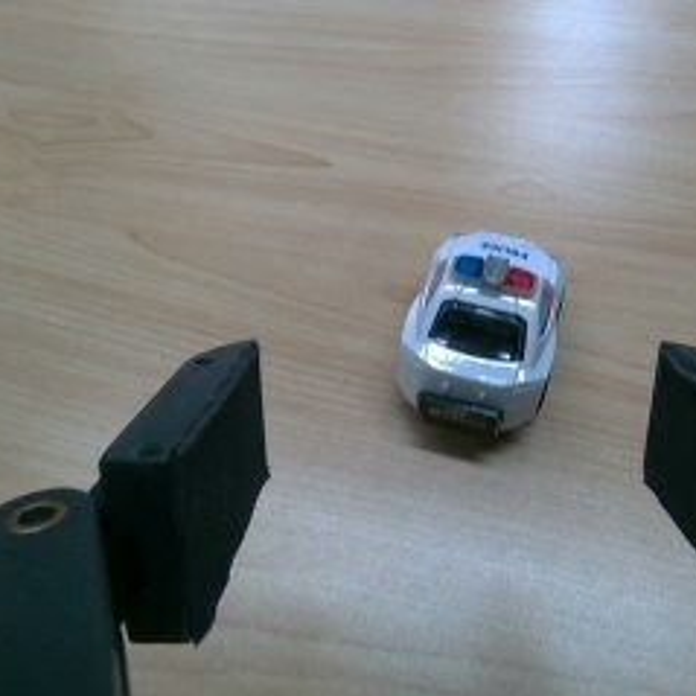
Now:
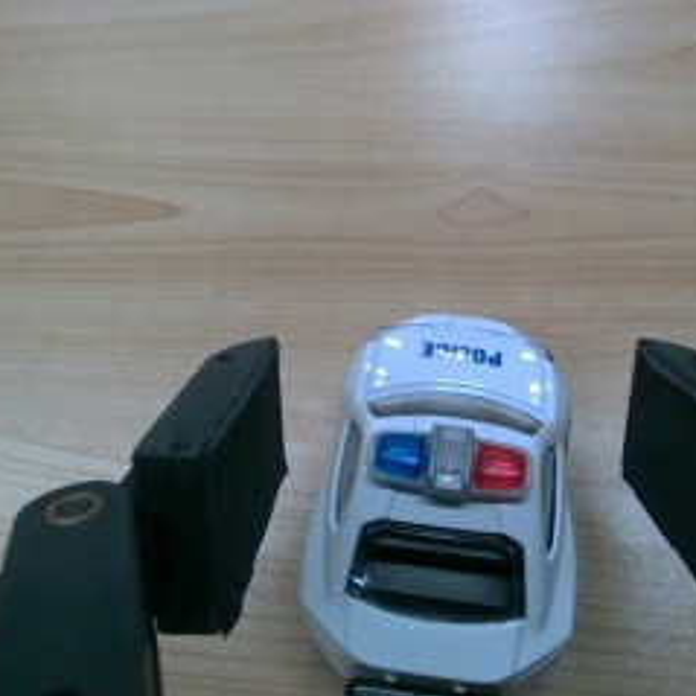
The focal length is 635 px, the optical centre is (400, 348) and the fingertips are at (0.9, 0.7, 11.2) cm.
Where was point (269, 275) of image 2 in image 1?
[384, 208]
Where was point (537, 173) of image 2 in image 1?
[565, 175]
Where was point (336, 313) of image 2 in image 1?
[424, 235]
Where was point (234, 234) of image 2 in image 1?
[364, 182]
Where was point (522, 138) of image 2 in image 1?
[559, 153]
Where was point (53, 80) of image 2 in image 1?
[251, 77]
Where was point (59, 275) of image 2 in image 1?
[250, 190]
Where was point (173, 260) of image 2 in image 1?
[323, 192]
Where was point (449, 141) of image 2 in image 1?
[510, 148]
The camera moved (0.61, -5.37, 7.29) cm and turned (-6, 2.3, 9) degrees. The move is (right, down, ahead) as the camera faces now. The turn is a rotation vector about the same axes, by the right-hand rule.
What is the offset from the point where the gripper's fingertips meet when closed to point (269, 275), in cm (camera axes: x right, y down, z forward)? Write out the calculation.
Match in image 1: (384, 208)
Lens distortion: small
Corrected for the turn = (384, 208) rotated by (6, -2.3, -9) degrees = (330, 143)
Parallax in y = 143 − 275 = -132 px
Pixels from centre = 143 − 348 = -205 px
Depth = (focal length × move down − pixels from centre × move ahead) / parallax = (635 × (-5.37) − (-205) × 7.29) / (-132) = (-3409.95 − (-1494.45)) / (-132) = -1915.5 / (-132) = 14.5 cm
Right of the camera = (x − centre x) × depth / focal length = (269 − 400) × 14.5 / 635 = -3.0 cm
Down from the camera = (y − centre y) × depth / focal length = (275 − 348) × 14.5 / 635 = -1.7 cm
Offset = (right, down, depth) − fingertips = (-3.0, -1.7, 14.5) − (0.9, 0.7, 11.2) = (-3.9, -2.4, 3.3) cm
Between the fingers? no
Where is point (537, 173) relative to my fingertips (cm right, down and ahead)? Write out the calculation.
Match in image 1: (565, 175)
Lens distortion: small
Corrected for the turn = (565, 175) rotated by (6, -2.3, -9) degrees = (509, 81)
Parallax in y = 81 − 173 = -92 px
Pixels from centre = 81 − 348 = -267 px
Depth = (focal length × move down − pixels from centre × move ahead) / parallax = (635 × (-5.37) − (-267) × 7.29) / (-92) = (-3409.95 − (-1946.43)) / (-92) = -1463.52 / (-92) = 15.9 cm
Right of the camera = (x − centre x) × depth / focal length = (537 − 400) × 15.9 / 635 = 3.4 cm
Down from the camera = (y − centre y) × depth / focal length = (173 − 348) × 15.9 / 635 = -4.4 cm
Offset = (right, down, depth) − fingertips = (3.4, -4.4, 15.9) − (0.9, 0.7, 11.2) = (2.5, -5.1, 4.7) cm
Between the fingers? no
